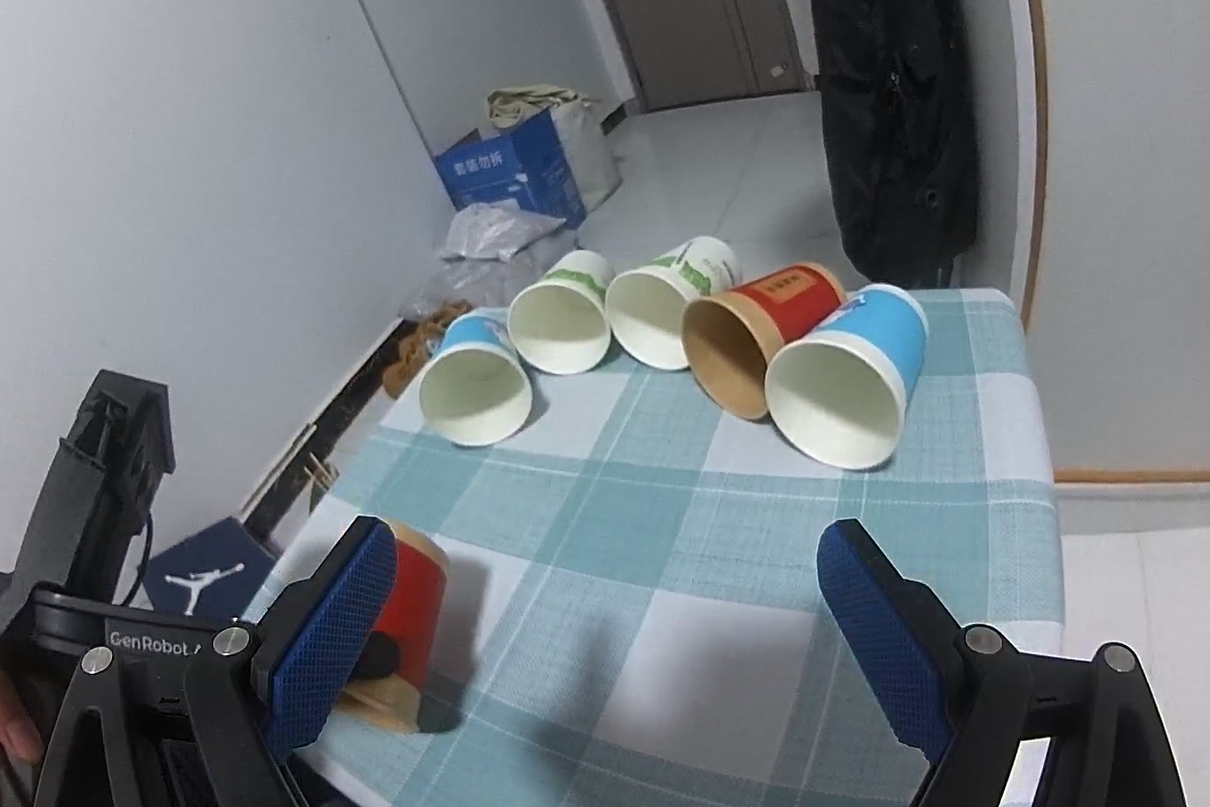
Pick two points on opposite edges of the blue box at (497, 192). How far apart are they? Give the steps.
Physical size: about 34.9 cm
Edges: (457, 207), (568, 166)
Size in the image = sqrt((568 - 457)^2 + (207 - 166)^2) = 118 px
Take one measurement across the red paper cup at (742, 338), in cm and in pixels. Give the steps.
Physical size: about 9.0 cm
Edges: (706, 391), (793, 264)
Size in the image = sqrt((793 - 706)^2 + (391 - 264)^2) = 154 px
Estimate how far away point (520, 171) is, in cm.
140.4
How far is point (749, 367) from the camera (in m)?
0.324
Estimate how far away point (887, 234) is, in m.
0.508
